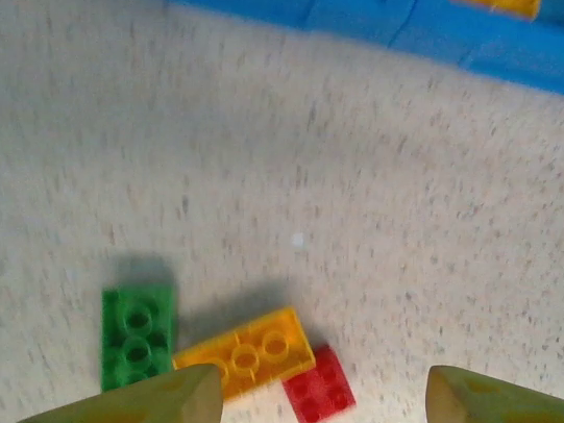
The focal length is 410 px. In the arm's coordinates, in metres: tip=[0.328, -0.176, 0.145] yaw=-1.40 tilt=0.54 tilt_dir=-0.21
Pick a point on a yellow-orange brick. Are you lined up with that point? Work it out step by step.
Yellow-orange brick: pixel (249, 353)
Spot straight below the gripper: (275, 312)
Offset right in the image ≈ -0.013 m
Offset up in the image ≈ -0.020 m
Image right, in the arm's axes = (cos(yaw), sin(yaw)) = (cos(-1.40), sin(-1.40)) = (0.170, -0.985)
Image up, in the arm's axes = (-sin(yaw), cos(yaw)) = (0.985, 0.170)
Move = offset right × image right + offset up × image up = -0.013 × (0.170, -0.985) + (-0.020) × (0.985, 0.170) = (-0.022, 0.009) m
New position = tip + move = (0.328, -0.176) + (-0.022, 0.009) = (0.306, -0.167) m
Distance to move = √((-0.022)² + 0.009²) = 0.024 m
Lined up (within 0.02 m)? 0.024 ≥ 0.02, so no
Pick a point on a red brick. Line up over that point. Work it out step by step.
Red brick: pixel (319, 387)
Spot straight below the gripper: (275, 312)
Offset right in the image ≈ 0.023 m
Offset up in the image ≈ -0.039 m
Image right, in the arm's axes = (cos(yaw), sin(yaw)) = (cos(-1.40), sin(-1.40)) = (0.170, -0.985)
Image up, in the arm's axes = (-sin(yaw), cos(yaw)) = (0.985, 0.170)
Move = offset right × image right + offset up × image up = 0.023 × (0.170, -0.985) + (-0.039) × (0.985, 0.170) = (-0.035, -0.029) m
New position = tip + move = (0.328, -0.176) + (-0.035, -0.029) = (0.293, -0.205) m
Distance to move = √((-0.035)² + (-0.029)²) = 0.045 m
Lined up already (within 0.02 m)? 0.045 ≥ 0.02, so no
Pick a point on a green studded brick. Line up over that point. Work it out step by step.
Green studded brick: pixel (138, 338)
Spot straight below the gripper: (275, 312)
Offset right in the image ≈ -0.065 m
Offset up in the image ≈ -0.011 m
Image right, in the arm's axes = (cos(yaw), sin(yaw)) = (cos(-1.40), sin(-1.40)) = (0.170, -0.985)
Image up, in the arm's axes = (-sin(yaw), cos(yaw)) = (0.985, 0.170)
Move = offset right × image right + offset up × image up = -0.065 × (0.170, -0.985) + (-0.011) × (0.985, 0.170) = (-0.022, 0.062) m
New position = tip + move = (0.328, -0.176) + (-0.022, 0.062) = (0.306, -0.114) m
Distance to move = √((-0.022)² + 0.062²) = 0.066 m
Lined up already (within 0.02 m)? 0.066 ≥ 0.02, so no
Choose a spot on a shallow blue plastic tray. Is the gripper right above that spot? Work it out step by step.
Shallow blue plastic tray: pixel (505, 40)
Spot straight below the gripper: (275, 312)
Offset right in the image ≈ 0.103 m
Offset up in the image ≈ 0.129 m
Image right, in the arm's axes = (cos(yaw), sin(yaw)) = (cos(-1.40), sin(-1.40)) = (0.170, -0.985)
Image up, in the arm's axes = (-sin(yaw), cos(yaw)) = (0.985, 0.170)
Move = offset right × image right + offset up × image up = 0.103 × (0.170, -0.985) + 0.129 × (0.985, 0.170) = (0.145, -0.080) m
New position = tip + move = (0.328, -0.176) + (0.145, -0.080) = (0.473, -0.256) m
Distance to move = √(0.145² + (-0.080)²) = 0.166 m
Lined up (within 0.02 m)? 0.166 ≥ 0.02, so no
